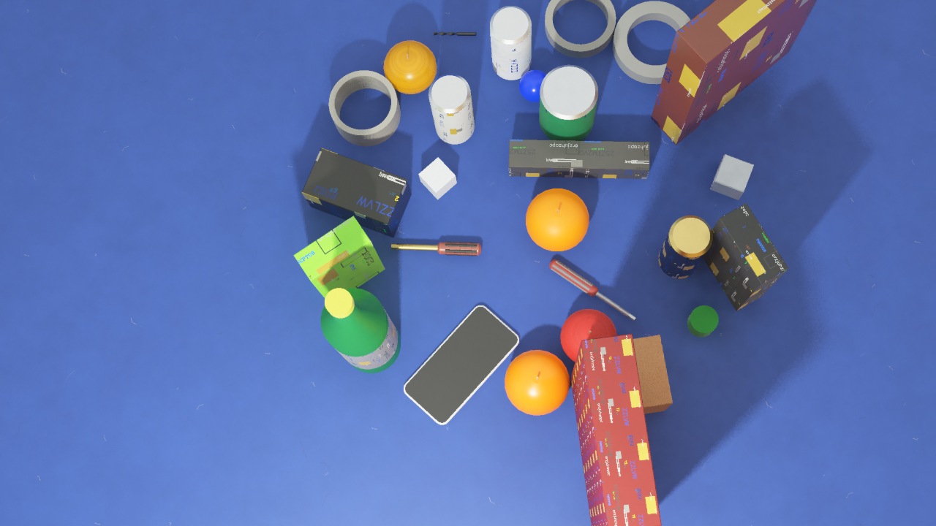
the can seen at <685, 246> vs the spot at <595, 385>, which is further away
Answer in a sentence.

My answer is the can seen at <685, 246>.

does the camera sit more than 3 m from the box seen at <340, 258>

no

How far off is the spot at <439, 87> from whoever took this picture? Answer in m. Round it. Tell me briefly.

Close to 1.6 m.

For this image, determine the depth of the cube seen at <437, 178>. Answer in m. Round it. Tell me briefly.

Looks like 1.6 m.

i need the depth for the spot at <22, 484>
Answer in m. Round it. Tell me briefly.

About 1.6 m from the camera.

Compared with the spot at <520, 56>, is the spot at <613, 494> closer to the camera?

yes

